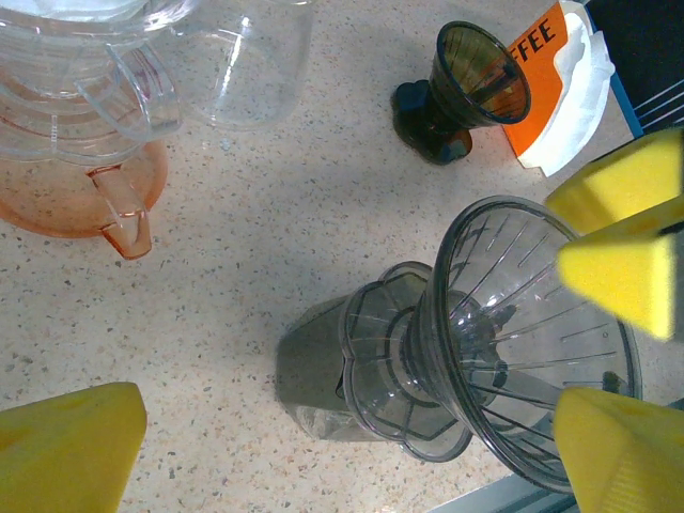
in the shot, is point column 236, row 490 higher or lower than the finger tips Lower
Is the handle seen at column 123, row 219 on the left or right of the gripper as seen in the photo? Left
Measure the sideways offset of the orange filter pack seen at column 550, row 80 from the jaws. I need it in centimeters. 20.6 cm to the right
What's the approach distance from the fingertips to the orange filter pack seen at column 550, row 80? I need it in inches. 15.6 in
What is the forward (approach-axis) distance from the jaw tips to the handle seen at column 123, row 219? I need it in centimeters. 10.8 cm
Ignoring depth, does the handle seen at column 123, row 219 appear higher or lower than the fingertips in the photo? Higher
